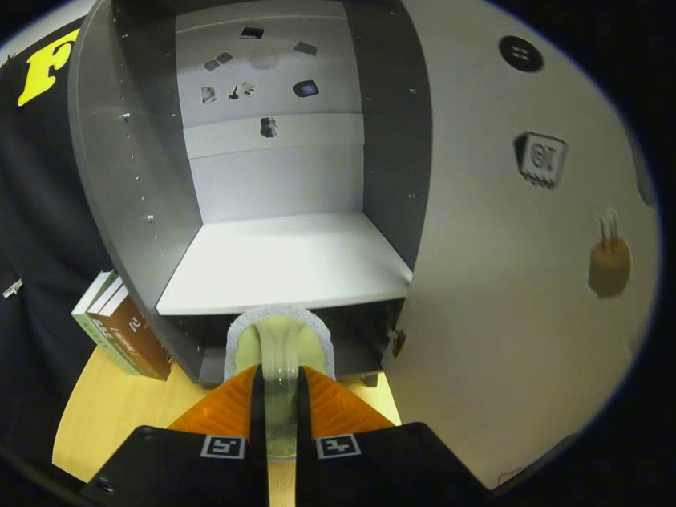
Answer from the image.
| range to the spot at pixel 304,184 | 51cm |
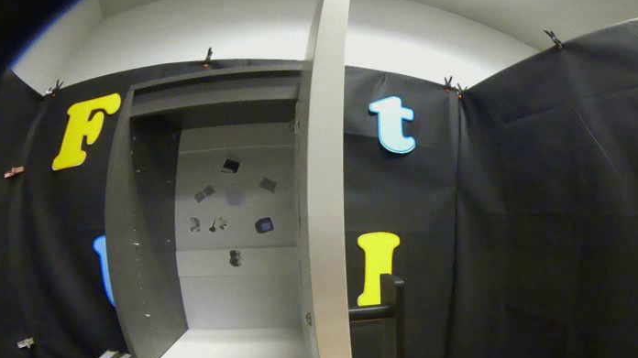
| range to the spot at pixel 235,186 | 79cm |
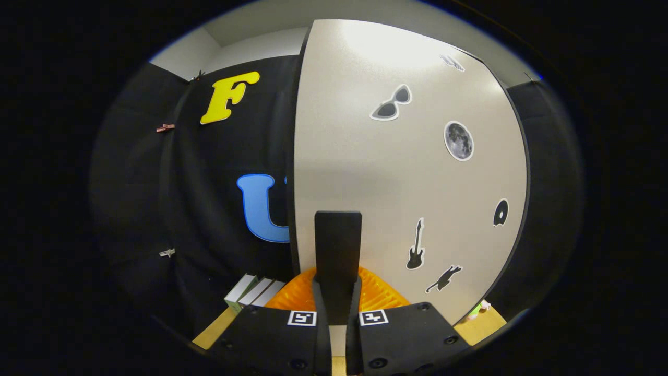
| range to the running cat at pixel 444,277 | 17cm |
